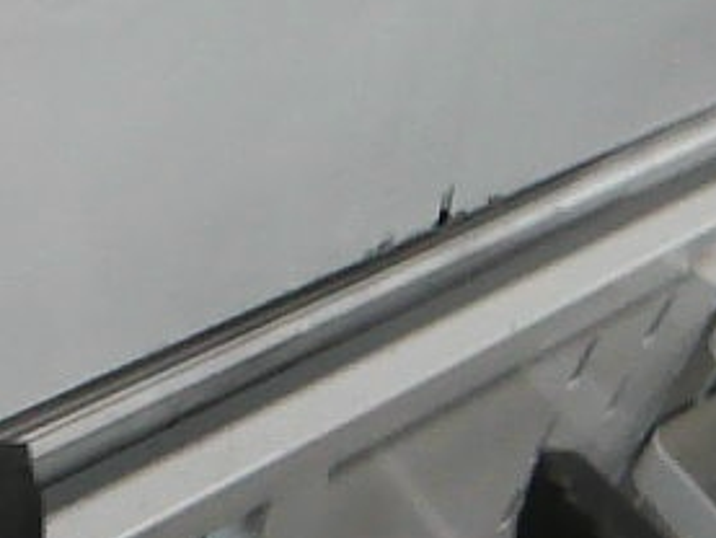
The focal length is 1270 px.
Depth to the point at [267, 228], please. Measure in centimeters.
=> About 24.6 cm.
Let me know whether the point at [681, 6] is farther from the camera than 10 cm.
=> Yes.
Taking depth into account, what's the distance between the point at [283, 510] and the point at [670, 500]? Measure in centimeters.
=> About 27.4 cm.
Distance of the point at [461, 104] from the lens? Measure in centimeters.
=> About 26.3 cm.
